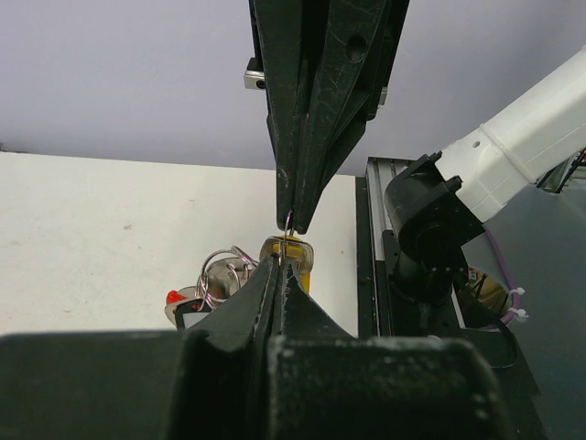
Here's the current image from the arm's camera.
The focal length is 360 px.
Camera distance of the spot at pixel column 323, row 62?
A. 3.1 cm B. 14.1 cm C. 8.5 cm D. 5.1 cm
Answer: B. 14.1 cm
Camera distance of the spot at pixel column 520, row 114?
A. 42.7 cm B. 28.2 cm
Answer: B. 28.2 cm
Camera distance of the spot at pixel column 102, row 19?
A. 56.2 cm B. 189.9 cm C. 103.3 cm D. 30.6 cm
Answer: A. 56.2 cm
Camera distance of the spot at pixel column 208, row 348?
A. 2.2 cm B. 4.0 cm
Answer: B. 4.0 cm
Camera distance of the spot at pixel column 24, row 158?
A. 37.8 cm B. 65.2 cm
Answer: B. 65.2 cm
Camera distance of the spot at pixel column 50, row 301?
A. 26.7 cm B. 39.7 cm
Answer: B. 39.7 cm
